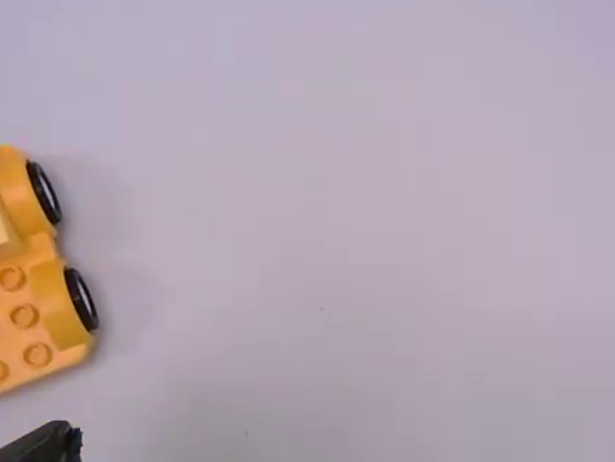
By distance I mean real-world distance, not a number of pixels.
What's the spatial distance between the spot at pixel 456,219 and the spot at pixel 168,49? ~16.4 cm
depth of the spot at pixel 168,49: ~27.8 cm
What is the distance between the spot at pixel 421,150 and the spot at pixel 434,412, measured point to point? ~12.8 cm
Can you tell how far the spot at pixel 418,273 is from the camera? ~26.6 cm
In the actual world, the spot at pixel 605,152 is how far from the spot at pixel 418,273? ~13.6 cm
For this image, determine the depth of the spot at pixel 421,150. ~28.4 cm
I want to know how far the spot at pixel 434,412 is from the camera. ~25.0 cm
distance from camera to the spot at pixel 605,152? ~30.2 cm
